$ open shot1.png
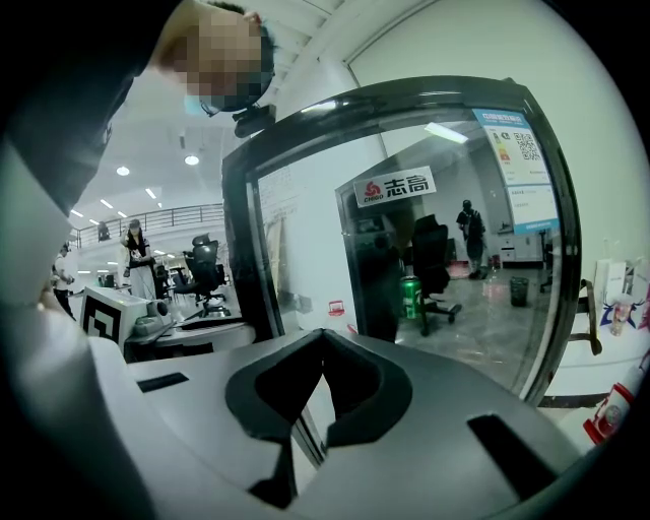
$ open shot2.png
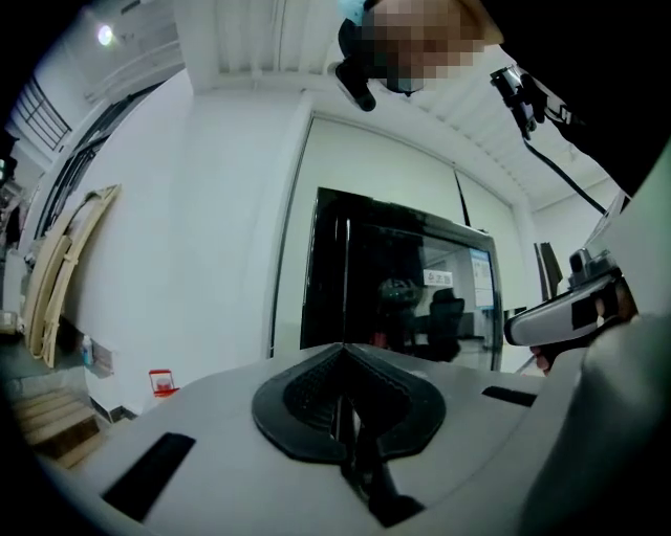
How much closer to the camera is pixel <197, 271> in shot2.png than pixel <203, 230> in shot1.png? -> 4.63 m
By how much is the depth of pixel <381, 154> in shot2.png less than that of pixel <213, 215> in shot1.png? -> 4.33 m
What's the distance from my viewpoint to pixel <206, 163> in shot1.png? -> Approx. 4.39 m
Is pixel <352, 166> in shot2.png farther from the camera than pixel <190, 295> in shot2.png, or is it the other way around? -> Pixel <352, 166> in shot2.png
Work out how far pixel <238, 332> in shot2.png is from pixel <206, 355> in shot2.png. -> Approx. 0.21 m
